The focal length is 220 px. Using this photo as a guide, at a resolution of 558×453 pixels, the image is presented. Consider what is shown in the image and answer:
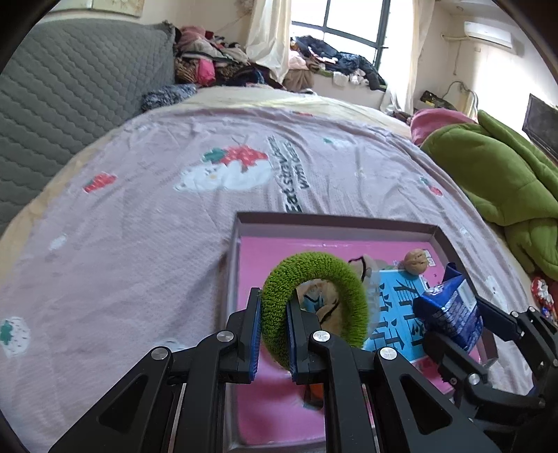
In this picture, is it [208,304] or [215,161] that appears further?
[215,161]

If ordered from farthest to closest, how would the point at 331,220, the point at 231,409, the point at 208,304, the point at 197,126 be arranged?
the point at 197,126
the point at 331,220
the point at 208,304
the point at 231,409

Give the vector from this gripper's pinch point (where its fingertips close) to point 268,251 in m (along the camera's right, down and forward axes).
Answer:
(-0.008, -0.021, 0.104)

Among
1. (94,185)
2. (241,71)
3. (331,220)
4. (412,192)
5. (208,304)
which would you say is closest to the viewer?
(208,304)

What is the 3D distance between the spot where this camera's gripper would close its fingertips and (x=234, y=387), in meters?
0.084

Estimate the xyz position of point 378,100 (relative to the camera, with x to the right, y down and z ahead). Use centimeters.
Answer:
(133.3, -178.4, 212.4)

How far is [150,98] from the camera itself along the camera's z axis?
0.738 metres

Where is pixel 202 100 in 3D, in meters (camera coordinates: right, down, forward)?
(-0.337, -0.635, 0.800)

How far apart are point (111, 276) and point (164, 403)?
189 millimetres

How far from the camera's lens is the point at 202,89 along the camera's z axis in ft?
3.538

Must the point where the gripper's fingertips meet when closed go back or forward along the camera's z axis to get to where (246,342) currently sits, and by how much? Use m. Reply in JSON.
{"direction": "back", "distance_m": 0.054}

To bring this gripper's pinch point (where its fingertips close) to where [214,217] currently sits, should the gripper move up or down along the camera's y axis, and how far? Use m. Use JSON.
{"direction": "up", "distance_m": 0.061}

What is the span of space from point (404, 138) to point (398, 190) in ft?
1.395

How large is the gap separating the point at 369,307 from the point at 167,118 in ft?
2.274

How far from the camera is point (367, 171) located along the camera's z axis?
1.314 feet

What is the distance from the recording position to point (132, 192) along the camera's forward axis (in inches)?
10.78

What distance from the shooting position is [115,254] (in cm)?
19.6

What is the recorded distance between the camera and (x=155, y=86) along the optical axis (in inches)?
32.09

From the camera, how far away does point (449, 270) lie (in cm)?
12.3

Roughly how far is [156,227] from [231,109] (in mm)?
520

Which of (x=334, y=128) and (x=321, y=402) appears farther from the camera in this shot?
(x=334, y=128)

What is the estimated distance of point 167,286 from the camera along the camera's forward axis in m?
0.184

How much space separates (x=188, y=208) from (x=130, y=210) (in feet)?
0.288

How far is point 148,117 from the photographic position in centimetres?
54.6

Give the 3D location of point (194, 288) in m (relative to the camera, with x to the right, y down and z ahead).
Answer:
(-0.076, 0.047, 0.189)

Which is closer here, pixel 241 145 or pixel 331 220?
pixel 331 220

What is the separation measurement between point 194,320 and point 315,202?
22.6cm
